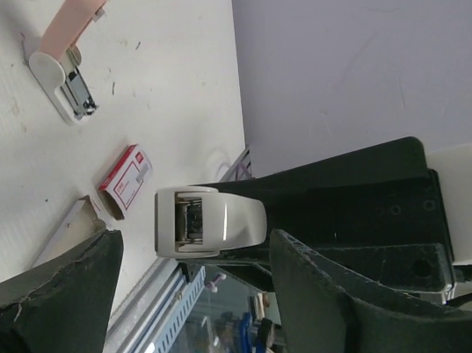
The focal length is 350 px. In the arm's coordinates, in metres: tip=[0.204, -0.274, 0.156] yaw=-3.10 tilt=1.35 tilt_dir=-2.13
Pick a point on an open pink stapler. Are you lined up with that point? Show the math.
Open pink stapler: at (68, 61)
Going straight down, the gripper lands at: (193, 234)
Error right in the image ≈ 0.044 m, ignoring height (the point only appears left of the landing spot because of the viewpoint)
Error up in the image ≈ 0.115 m
Image right, in the arm's axes = (cos(yaw), sin(yaw)) = (cos(-3.10), sin(-3.10)) = (-0.999, -0.042)
Image up, in the arm's axes = (-sin(yaw), cos(yaw)) = (0.042, -0.999)
Move = error right × image right + error up × image up = 0.044 × (-0.999, -0.042) + 0.115 × (0.042, -0.999) = (-0.039, -0.117) m
Goal = tip + move = (0.204, -0.274) + (-0.039, -0.117) = (0.165, -0.391) m
Distance to move = √((-0.039)² + (-0.117)²) = 0.123 m
Lined up (within 0.02 m)? 0.123 ≥ 0.02, so no
